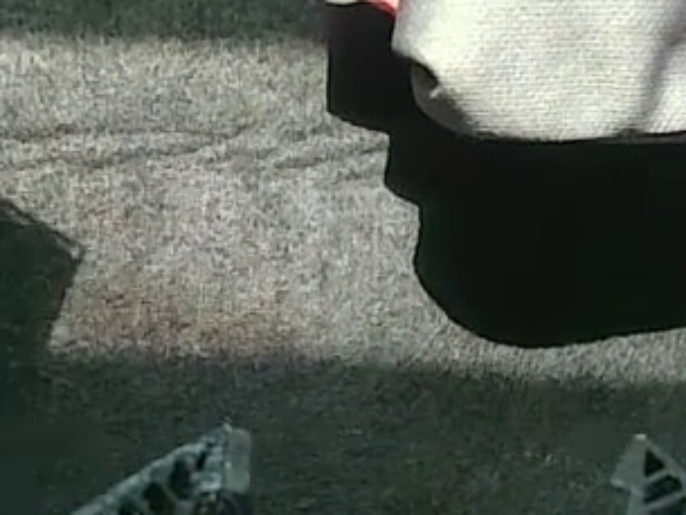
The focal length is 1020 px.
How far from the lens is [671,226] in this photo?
29.0 cm

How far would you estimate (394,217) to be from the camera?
28.1 centimetres

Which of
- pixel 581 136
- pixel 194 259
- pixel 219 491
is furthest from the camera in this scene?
pixel 194 259

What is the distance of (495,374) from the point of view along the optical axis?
0.905 feet

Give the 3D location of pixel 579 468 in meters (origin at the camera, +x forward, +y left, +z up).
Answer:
(0.273, -0.062, -0.056)

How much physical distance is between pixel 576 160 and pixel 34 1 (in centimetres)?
15.6

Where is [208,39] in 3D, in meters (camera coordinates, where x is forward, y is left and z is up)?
(0.285, 0.038, 0.061)

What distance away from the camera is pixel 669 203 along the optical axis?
0.292m

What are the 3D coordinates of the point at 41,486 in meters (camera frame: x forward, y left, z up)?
(0.255, 0.077, -0.059)

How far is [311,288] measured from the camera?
27.4cm

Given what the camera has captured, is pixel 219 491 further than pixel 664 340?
No

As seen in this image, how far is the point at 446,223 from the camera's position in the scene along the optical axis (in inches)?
11.13

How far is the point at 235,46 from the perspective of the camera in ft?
0.937

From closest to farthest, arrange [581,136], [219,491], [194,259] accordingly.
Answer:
[219,491]
[581,136]
[194,259]

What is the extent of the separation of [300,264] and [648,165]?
10.2 cm

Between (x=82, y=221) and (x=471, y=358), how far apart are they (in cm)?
11.1

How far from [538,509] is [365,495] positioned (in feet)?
0.150

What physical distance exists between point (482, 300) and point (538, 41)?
88 millimetres

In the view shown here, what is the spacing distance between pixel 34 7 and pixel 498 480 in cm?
17.9

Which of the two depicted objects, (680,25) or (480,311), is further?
(480,311)

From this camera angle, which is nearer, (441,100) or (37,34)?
(441,100)

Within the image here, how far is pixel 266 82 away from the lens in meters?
0.284

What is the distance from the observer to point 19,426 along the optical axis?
25.7 cm
